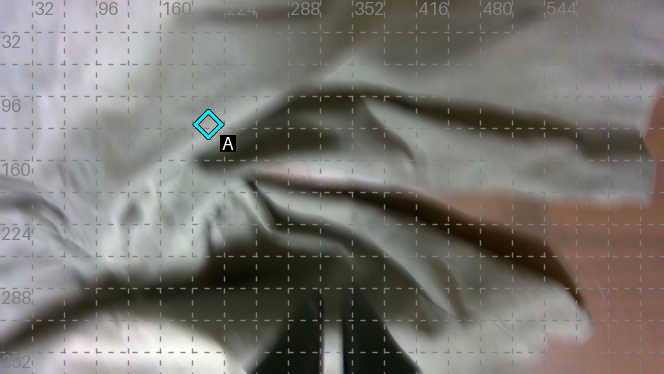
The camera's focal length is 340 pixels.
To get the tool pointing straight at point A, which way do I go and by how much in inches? Left: 2.5 inches, up: 1.1 inches.
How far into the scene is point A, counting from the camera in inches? 7.0 inches.
